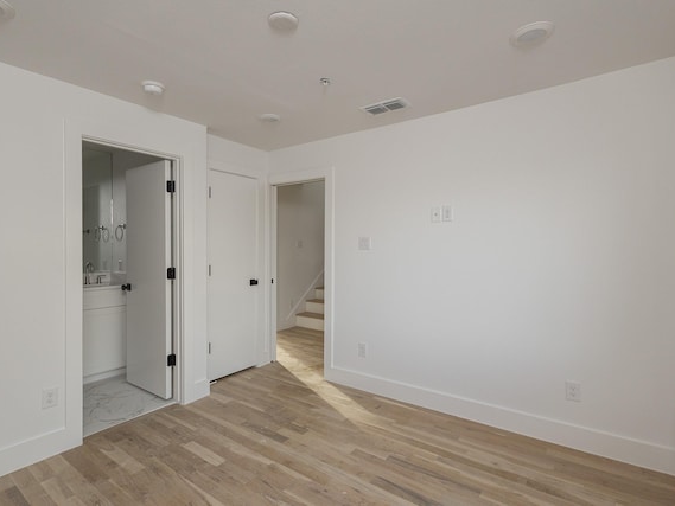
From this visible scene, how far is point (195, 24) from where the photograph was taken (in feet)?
5.75

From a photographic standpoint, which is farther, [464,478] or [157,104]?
[157,104]

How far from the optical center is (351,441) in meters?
2.54

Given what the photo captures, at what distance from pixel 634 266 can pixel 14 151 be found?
376 cm

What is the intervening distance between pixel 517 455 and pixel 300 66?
9.02ft

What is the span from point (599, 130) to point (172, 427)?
3.53 metres

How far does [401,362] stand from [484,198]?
59.9 inches

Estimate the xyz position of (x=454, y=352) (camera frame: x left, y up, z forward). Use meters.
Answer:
(-0.92, -0.79, 2.96)

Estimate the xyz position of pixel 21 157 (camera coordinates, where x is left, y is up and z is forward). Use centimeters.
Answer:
(190, 58, 218)

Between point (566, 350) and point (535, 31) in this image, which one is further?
point (566, 350)

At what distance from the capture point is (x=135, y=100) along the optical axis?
2.65m

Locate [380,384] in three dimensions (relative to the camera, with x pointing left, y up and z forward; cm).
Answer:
(-38, -118, 334)

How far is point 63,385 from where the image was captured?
2361 millimetres

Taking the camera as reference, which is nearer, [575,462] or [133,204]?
[575,462]

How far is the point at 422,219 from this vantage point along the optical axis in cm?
310

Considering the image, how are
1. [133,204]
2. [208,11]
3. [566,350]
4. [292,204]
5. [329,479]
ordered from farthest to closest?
[292,204]
[133,204]
[566,350]
[329,479]
[208,11]

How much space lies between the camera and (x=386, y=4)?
1.63 m

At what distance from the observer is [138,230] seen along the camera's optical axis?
3334mm

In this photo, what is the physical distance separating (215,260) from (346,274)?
51.1 inches

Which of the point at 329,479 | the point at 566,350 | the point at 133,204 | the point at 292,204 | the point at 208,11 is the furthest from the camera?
the point at 292,204

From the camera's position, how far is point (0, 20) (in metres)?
1.71

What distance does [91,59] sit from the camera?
6.80 ft

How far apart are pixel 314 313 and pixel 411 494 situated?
406 cm
